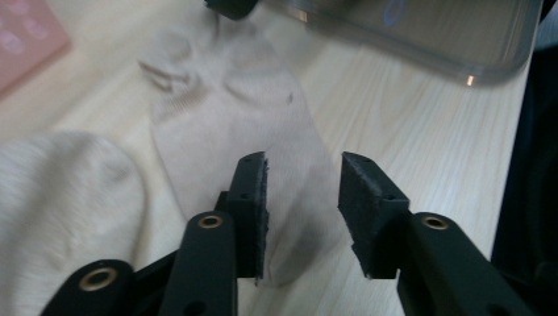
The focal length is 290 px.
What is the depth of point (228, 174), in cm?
14.9
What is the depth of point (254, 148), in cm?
15.6
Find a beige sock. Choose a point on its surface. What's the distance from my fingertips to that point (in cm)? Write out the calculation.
Where the fingertips would meet: at (303, 176), depth ≈ 11.4 cm
Beige sock: at (230, 113), depth ≈ 16.6 cm
Ahead = object depth − fingertip depth = 16.6 − 11.4 = 5.2 cm
Right of the fingertips ≈ -3.7 cm
Down from the fingertips ≈ -3.3 cm
Straight-line distance = √(ahead² + right² + down²) = √(5.2² + (-3.7)² + (-3.3)²) = 7.2 cm
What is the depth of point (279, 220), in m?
0.139
